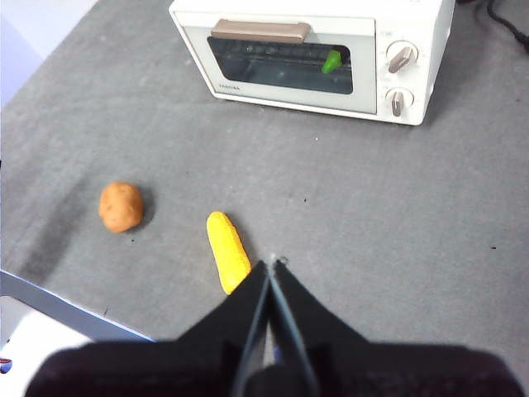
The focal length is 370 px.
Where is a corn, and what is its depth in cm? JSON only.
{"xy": [227, 250], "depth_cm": 49.6}
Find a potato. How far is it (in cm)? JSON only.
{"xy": [121, 206], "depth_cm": 56.4}
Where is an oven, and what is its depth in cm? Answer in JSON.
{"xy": [313, 53], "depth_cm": 53.9}
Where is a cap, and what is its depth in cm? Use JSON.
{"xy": [331, 62], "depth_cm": 52.2}
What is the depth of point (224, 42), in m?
0.567
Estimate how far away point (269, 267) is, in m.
0.127
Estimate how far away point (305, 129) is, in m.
0.620
